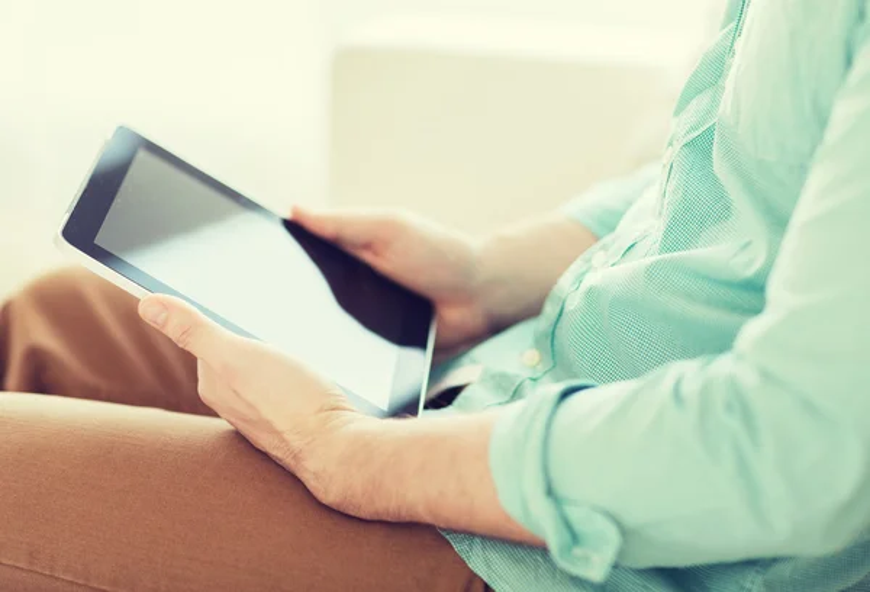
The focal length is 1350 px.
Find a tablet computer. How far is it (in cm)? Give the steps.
Location: (251, 273)
Edge pixels: (86, 183), (428, 369)
Apparent span = sqrt((428 - 86)^2 + (369 - 183)^2) = 389 px
True span: about 21.6 cm
Distance from the camera = focal length * true span / apparent span = 1350 * 21.6 / 389 = 75.0 cm
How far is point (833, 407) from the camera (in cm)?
54.4
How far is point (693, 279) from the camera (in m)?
0.645
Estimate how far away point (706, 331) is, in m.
0.643
